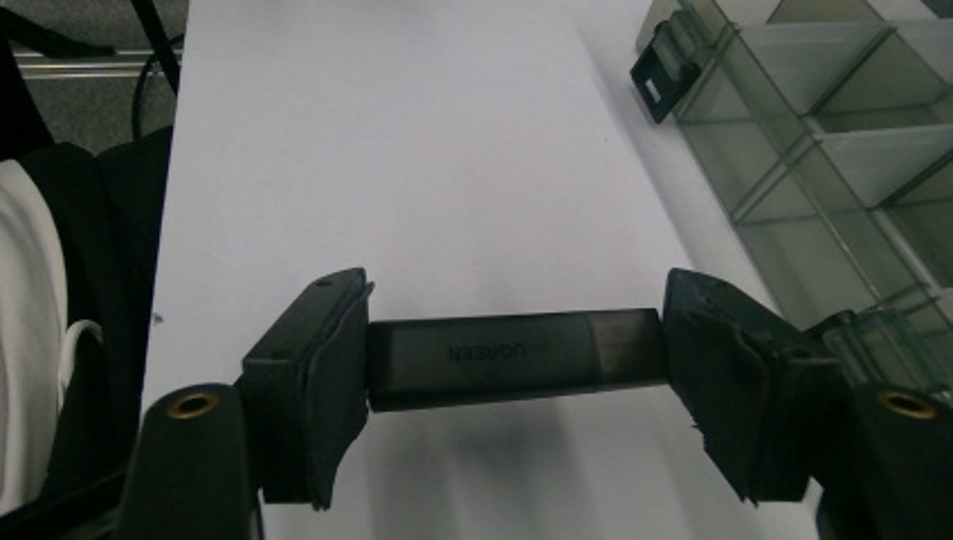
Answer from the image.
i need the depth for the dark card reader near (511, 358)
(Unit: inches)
The dark card reader near (511, 358) sits about 3.3 inches away.
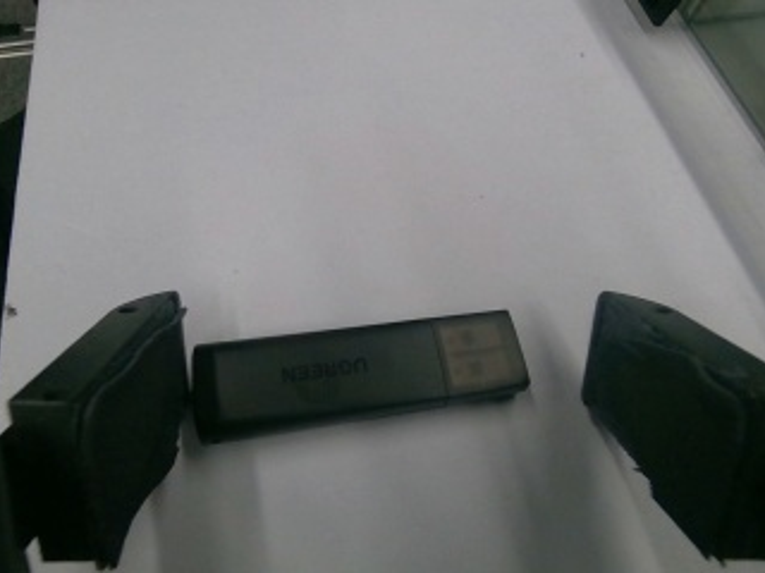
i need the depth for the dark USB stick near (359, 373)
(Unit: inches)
The dark USB stick near (359, 373) sits about 3.8 inches away.
